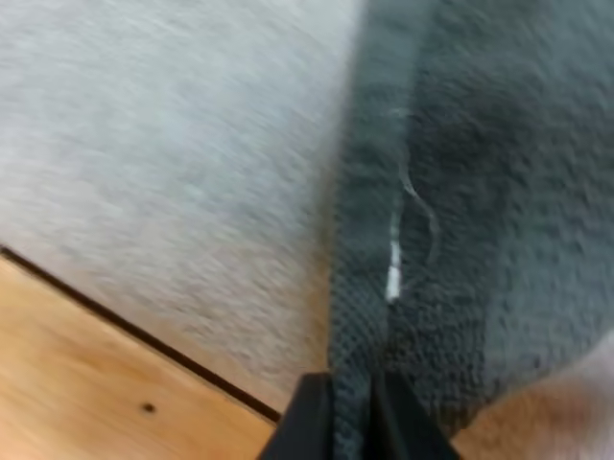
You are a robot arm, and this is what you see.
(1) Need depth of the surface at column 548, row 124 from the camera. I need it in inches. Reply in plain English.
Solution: The distance between the lens and the surface at column 548, row 124 is 5.5 inches.
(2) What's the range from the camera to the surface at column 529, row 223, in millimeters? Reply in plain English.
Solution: From the viewpoint of this photo, the surface at column 529, row 223 is 138 millimeters away.
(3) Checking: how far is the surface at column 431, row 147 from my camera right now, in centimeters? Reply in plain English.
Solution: Relative to the camera, the surface at column 431, row 147 sits at a depth of 14.3 centimeters.
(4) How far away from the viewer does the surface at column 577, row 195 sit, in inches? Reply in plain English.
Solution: Relative to the camera, the surface at column 577, row 195 sits at a depth of 5.5 inches.
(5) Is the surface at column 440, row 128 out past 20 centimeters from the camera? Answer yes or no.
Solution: no
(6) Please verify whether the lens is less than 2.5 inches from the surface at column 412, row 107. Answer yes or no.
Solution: no
